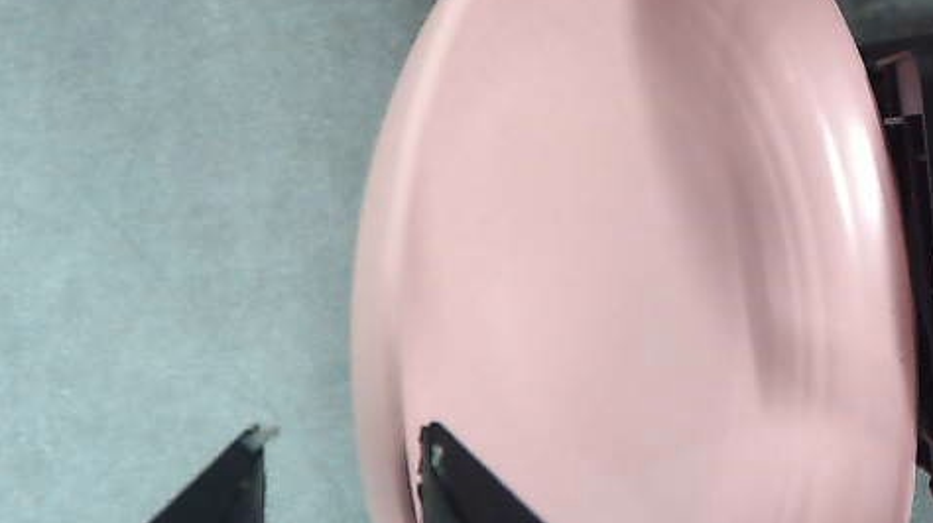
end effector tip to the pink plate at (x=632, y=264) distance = 11.1 cm
